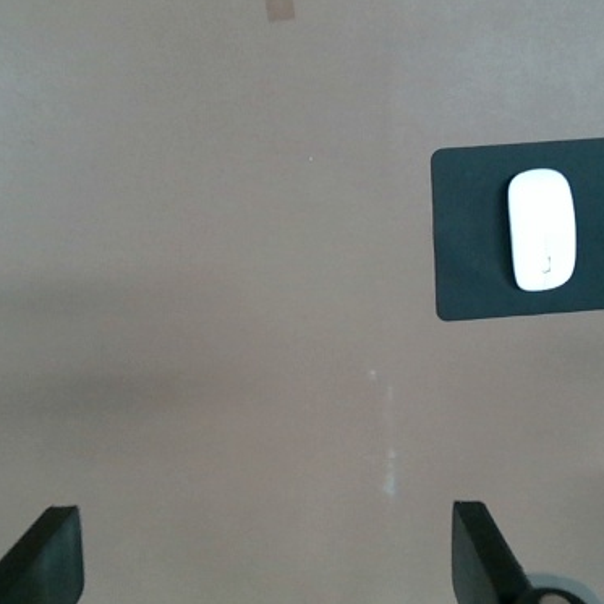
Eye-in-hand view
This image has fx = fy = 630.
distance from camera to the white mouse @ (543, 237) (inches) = 22.4
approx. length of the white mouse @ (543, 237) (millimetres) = 110
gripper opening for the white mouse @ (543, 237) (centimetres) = 6.1
